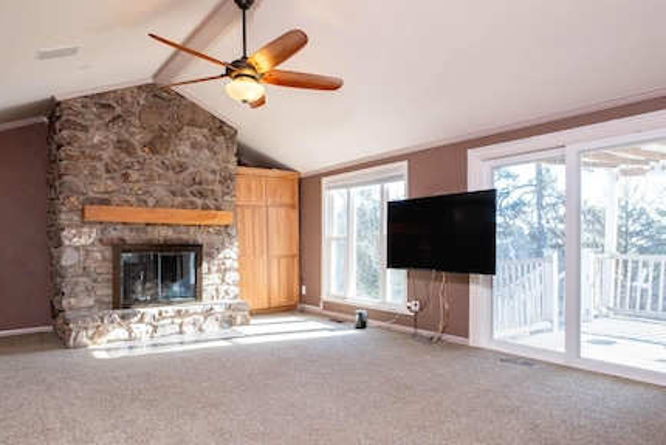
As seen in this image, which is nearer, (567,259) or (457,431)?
(457,431)

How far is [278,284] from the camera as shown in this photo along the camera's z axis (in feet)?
24.0

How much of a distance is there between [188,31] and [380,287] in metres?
3.80

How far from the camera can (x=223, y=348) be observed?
192 inches

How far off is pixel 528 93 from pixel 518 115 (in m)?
0.36

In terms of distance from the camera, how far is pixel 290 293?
746cm

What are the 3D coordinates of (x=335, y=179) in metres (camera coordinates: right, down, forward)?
(0.02, -0.61, 6.90)

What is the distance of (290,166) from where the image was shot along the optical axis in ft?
24.5

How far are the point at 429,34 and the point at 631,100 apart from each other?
5.51ft

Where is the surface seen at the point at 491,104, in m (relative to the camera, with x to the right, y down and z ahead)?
(1.46, -1.08, 4.56)

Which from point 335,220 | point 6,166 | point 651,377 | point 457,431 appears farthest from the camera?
point 335,220

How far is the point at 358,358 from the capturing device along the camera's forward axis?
4.45 m

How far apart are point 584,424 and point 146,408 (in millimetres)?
2778

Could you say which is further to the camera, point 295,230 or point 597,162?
point 295,230

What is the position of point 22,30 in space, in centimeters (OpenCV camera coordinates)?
(-212, -131, 320)

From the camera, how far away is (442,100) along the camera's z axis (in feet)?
15.4

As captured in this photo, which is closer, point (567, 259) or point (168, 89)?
point (567, 259)

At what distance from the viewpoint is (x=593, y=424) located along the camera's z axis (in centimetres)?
296

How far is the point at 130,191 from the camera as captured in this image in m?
5.64

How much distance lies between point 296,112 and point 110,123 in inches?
86.3

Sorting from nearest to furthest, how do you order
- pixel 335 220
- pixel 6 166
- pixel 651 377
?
pixel 651 377, pixel 6 166, pixel 335 220

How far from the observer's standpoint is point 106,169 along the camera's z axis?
548 centimetres

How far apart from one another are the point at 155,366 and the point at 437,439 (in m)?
2.62
